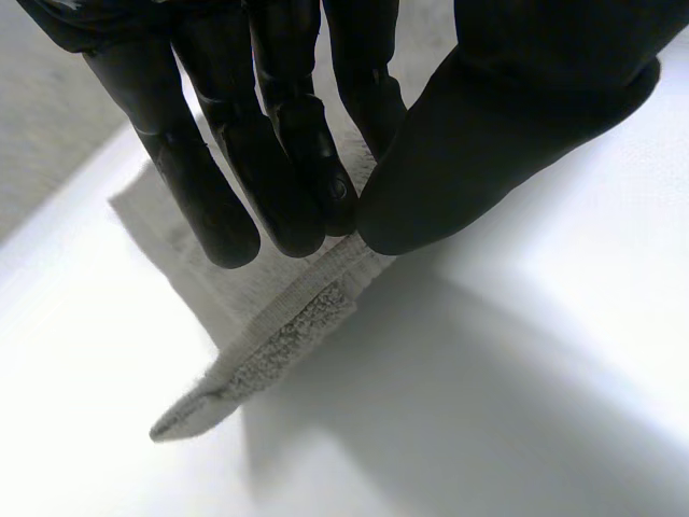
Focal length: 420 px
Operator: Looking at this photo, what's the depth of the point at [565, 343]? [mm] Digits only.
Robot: 146
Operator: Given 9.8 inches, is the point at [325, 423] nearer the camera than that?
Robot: Yes
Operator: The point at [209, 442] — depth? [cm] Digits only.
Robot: 18.5
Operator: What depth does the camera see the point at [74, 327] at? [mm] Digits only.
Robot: 321
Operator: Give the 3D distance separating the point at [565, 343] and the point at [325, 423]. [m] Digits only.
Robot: 0.094
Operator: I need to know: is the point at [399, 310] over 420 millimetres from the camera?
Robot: No
